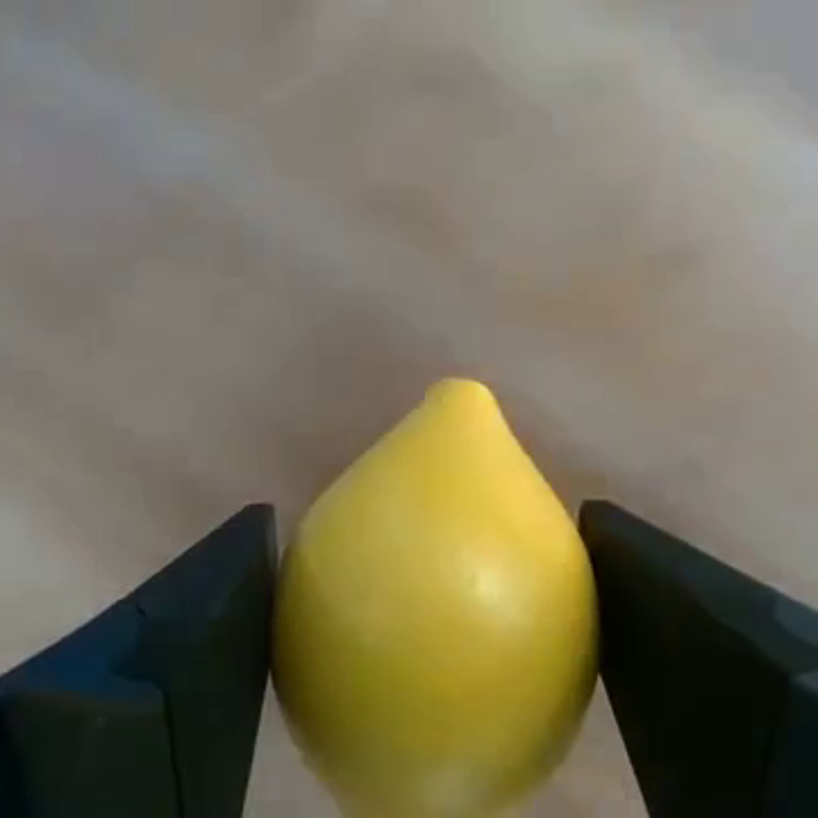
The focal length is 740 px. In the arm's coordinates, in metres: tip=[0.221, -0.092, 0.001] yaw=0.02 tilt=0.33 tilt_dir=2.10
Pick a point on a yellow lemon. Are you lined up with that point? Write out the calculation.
Yellow lemon: at (435, 578)
Where the gripper would land: (439, 535)
Offset right in the picture ~ 0.001 m
Offset up in the picture ~ 0.002 m
Picture right, in the arm's axes = (cos(yaw), sin(yaw)) = (cos(0.02), sin(0.02)) = (1.000, 0.020)
Picture up, in the arm's axes = (-sin(yaw), cos(yaw)) = (-0.020, 1.000)
Move = offset right * picture right + offset up * picture up = 0.001 * (1.000, 0.020) + 0.002 * (-0.020, 1.000) = (0.001, 0.002) m
Goal = tip + move = (0.221, -0.092) + (0.001, 0.002) = (0.222, -0.090) m
Distance to move = sqrt(0.001**2 + 0.002**2) = 0.002 m
Lined up (within 0.02 m)? 0.002 < 0.02, so yes
